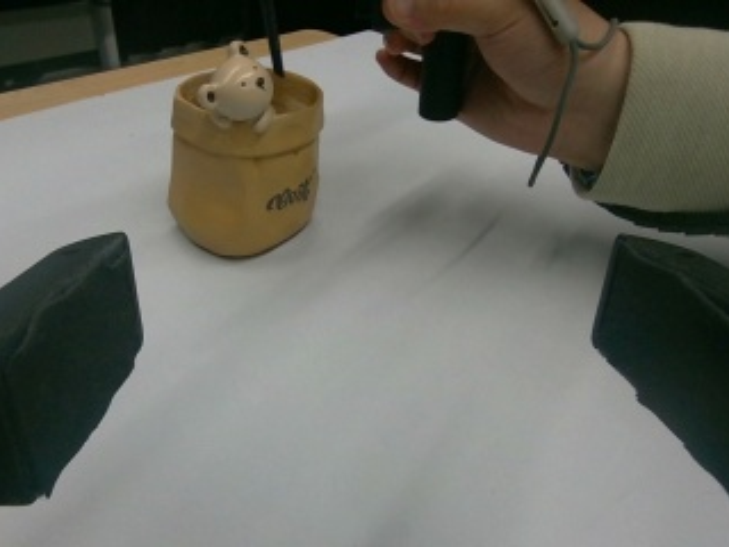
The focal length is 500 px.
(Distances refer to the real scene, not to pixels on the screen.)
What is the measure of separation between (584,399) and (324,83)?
404mm

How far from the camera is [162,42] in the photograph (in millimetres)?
1797

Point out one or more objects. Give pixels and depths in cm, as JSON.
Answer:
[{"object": "tan bear-decorated ceramic cup", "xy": [244, 160], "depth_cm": 23.2}]

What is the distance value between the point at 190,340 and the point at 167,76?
1.259 feet

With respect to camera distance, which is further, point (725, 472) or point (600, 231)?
point (600, 231)

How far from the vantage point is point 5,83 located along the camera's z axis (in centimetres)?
148.0

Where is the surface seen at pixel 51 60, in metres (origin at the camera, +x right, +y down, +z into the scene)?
(-1.035, -0.704, 1.557)

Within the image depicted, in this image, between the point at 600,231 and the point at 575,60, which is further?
the point at 600,231

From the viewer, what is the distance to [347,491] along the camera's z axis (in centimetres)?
17.6

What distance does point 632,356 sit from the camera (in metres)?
0.09

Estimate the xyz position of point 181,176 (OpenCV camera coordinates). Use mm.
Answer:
(-95, -50, 249)

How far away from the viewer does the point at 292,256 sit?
0.910 feet

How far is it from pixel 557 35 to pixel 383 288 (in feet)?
0.47

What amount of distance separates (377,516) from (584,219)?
0.888 feet

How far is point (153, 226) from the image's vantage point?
279 millimetres

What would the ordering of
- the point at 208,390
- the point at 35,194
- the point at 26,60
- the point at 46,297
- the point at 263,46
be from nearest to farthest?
the point at 46,297 < the point at 208,390 < the point at 35,194 < the point at 263,46 < the point at 26,60

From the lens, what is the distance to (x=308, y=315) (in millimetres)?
243

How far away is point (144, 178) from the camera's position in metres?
0.32
